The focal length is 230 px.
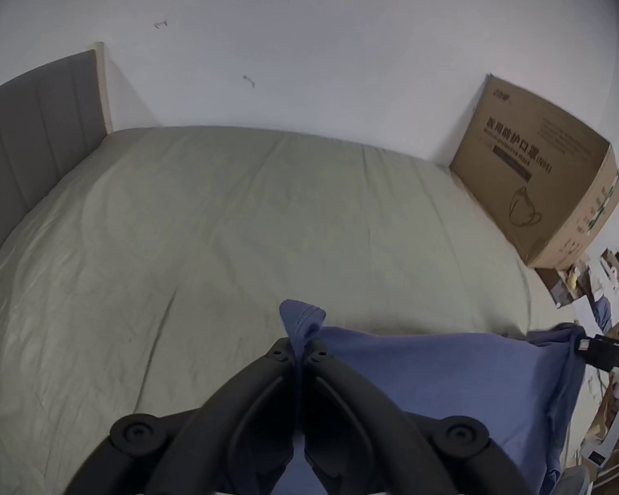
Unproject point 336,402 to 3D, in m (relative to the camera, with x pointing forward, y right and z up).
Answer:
(0.067, 0.009, -0.052)

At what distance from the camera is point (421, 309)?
1.147 feet

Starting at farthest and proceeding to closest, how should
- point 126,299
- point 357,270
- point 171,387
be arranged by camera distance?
point 357,270
point 126,299
point 171,387

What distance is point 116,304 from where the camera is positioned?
24.4 cm

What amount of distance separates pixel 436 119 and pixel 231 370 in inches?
41.89

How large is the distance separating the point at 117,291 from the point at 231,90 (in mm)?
729

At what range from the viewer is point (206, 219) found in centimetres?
39.1

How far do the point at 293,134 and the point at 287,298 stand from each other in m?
0.641

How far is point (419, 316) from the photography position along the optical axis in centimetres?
34.0

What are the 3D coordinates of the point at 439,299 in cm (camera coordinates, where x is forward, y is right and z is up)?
(37.0, 23.4, -9.5)

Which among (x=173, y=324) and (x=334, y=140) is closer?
(x=173, y=324)

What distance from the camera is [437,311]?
352 millimetres

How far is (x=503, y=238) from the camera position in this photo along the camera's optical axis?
596mm

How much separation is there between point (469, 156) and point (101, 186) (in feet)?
4.277

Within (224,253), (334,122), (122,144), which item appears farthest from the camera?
(334,122)

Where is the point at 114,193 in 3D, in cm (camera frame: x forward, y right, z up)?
(38.7, -43.7, 11.8)

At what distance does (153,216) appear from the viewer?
368 millimetres

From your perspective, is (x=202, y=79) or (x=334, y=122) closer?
(x=202, y=79)

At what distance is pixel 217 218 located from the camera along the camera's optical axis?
1.307 feet

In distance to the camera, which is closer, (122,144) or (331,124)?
(122,144)

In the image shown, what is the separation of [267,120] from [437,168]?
0.716m

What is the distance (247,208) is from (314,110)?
0.540 meters

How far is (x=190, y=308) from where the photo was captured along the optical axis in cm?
27.5
